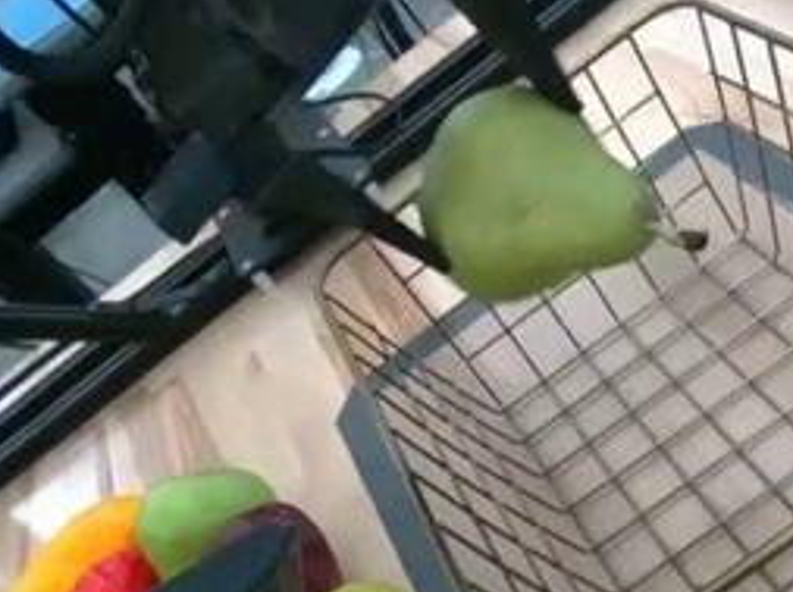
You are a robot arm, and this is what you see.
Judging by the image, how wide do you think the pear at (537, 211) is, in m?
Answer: 0.071
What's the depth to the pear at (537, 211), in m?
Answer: 0.354
